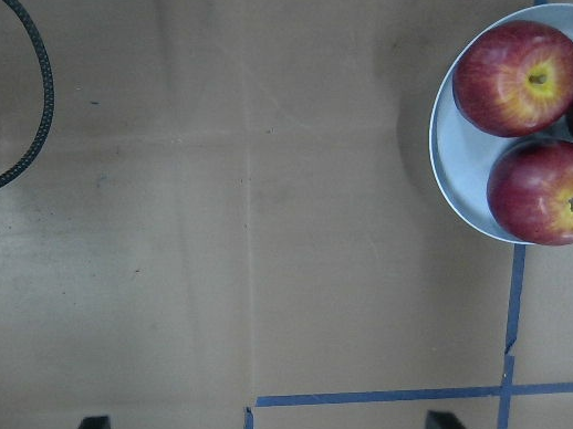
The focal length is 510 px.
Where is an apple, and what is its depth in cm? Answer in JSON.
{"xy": [516, 77], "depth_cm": 33.3}
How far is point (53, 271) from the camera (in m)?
0.432
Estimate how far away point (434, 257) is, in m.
0.433
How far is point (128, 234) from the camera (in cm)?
42.5
